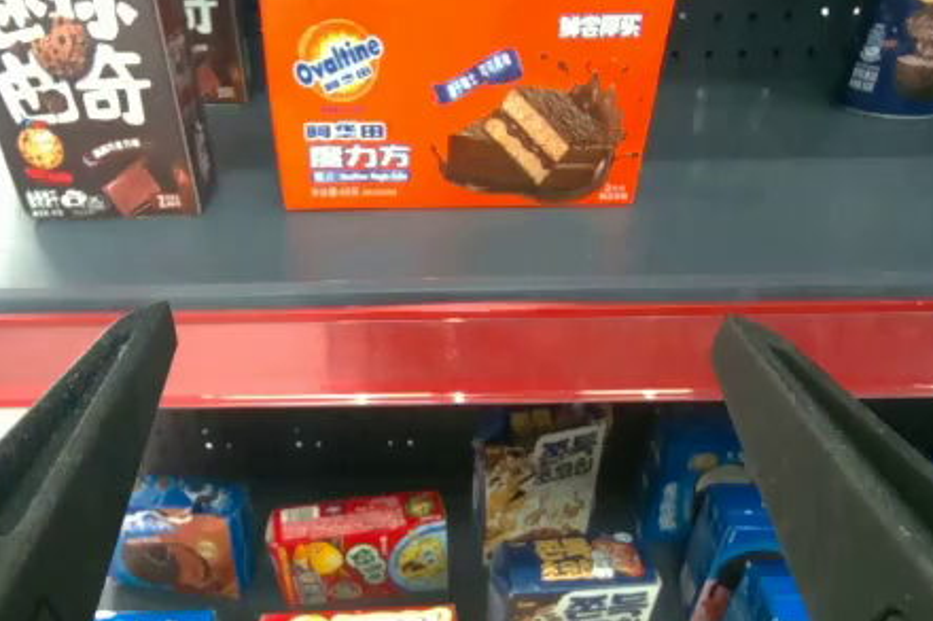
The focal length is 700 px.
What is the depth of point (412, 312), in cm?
27.4
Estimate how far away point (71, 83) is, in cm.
30.0
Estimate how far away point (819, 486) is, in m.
0.094
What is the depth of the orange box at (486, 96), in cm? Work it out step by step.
Physical size ~ 16.7 cm
Edges: (272, 96), (654, 96)
Size in pixels = 654 - 272 = 382 px
Depth = focal length * physical size / size in pixels = 700 * 16.7 / 382 = 30.6 cm
